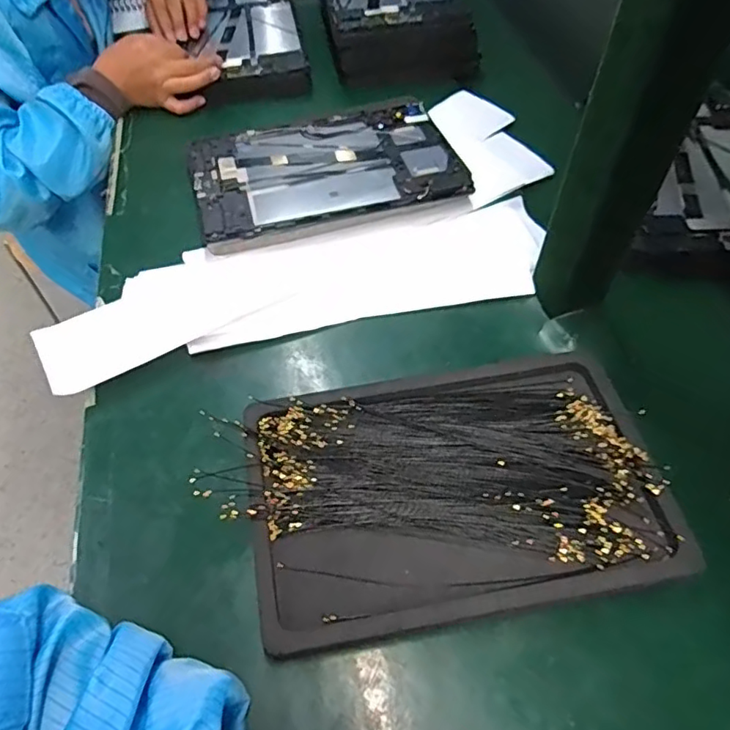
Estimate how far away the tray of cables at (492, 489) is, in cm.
35.0
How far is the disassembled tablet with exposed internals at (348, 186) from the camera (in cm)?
53.3
